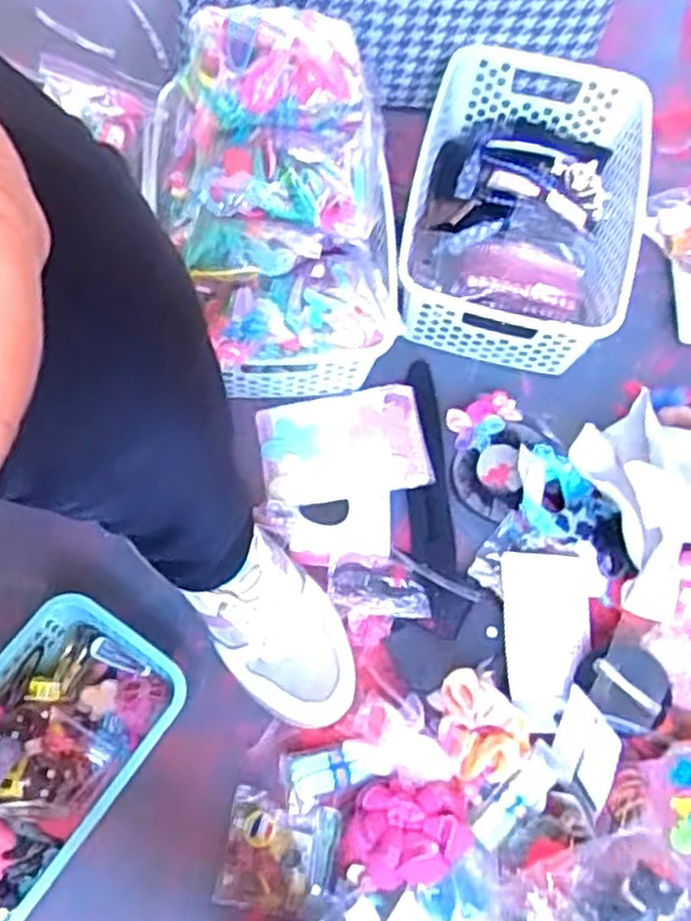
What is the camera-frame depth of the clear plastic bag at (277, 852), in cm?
55.8
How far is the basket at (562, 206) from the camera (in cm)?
71.8
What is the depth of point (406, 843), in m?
0.531
